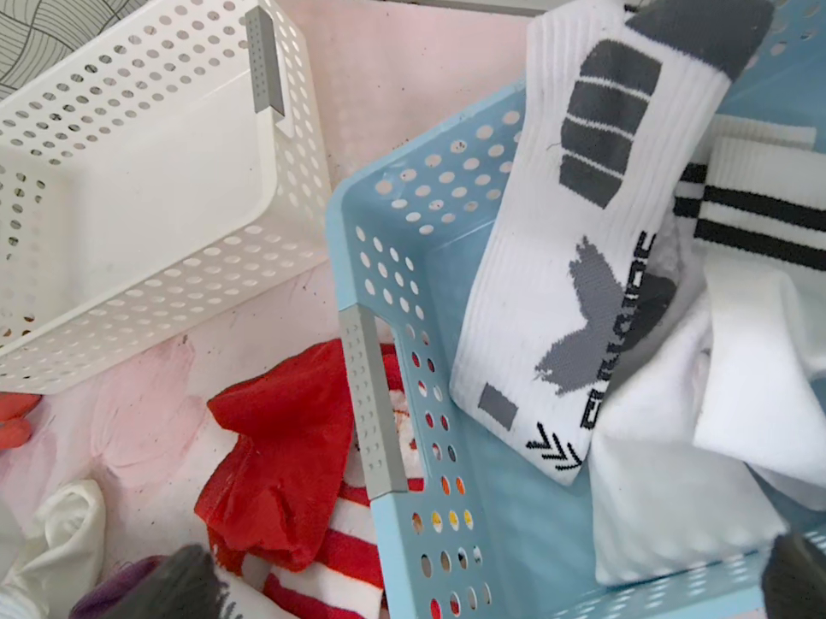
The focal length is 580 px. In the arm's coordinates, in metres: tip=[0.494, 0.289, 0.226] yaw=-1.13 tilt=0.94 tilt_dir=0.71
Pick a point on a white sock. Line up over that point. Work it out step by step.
White sock: at (624, 81)
Spot straight below the gripper: (627, 550)
Error right in the picture ≈ 0.025 m
Error up in the picture ≈ 0.154 m
Picture right, in the arm's axes = (cos(yaw), sin(yaw)) = (cos(-1.13), sin(-1.13)) = (0.427, -0.904)
Picture up, in the arm's axes = (-sin(yaw), cos(yaw)) = (0.904, 0.427)
Move = error right × picture right + error up × picture up = 0.025 × (0.427, -0.904) + 0.154 × (0.904, 0.427) = (0.150, 0.043) m
New position = tip + move = (0.494, 0.289) + (0.150, 0.043) = (0.644, 0.332) m
Length of the move = √(0.150² + 0.043²) = 0.156 m
Lined up already (within 0.02 m)? 0.156 ≥ 0.02, so no
